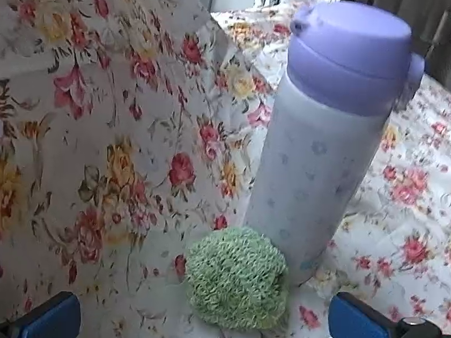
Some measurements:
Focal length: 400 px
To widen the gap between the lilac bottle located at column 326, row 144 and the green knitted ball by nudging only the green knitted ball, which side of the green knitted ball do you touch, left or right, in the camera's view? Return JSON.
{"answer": "right"}
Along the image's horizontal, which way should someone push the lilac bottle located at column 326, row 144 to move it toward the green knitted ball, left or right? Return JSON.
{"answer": "left"}
